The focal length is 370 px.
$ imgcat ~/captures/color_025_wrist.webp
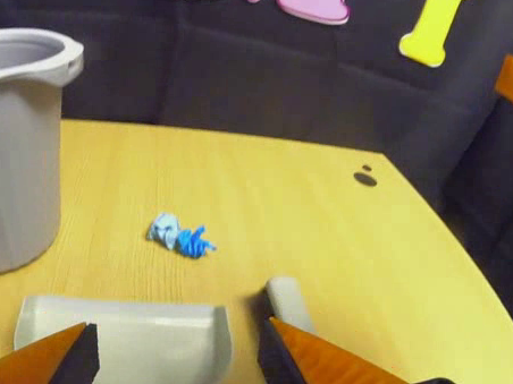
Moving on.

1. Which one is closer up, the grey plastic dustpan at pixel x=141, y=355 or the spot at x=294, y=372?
The spot at x=294, y=372.
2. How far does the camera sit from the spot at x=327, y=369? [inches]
4.3 inches.
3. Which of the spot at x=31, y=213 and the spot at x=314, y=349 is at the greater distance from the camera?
The spot at x=31, y=213.
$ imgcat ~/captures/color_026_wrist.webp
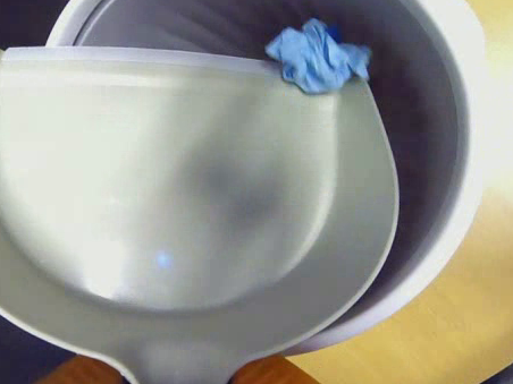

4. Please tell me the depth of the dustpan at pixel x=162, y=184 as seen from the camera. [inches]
5.9 inches.
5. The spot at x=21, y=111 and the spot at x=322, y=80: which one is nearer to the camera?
The spot at x=21, y=111.
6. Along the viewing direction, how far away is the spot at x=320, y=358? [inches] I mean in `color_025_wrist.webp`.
4.6 inches.
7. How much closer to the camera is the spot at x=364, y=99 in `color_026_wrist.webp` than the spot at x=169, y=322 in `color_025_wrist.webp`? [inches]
5.5 inches.
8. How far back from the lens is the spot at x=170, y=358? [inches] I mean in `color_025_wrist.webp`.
11.0 inches.
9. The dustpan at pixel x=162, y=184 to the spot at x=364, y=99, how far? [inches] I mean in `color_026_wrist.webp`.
4.1 inches.
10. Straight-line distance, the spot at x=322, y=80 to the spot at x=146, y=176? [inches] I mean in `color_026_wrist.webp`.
3.8 inches.
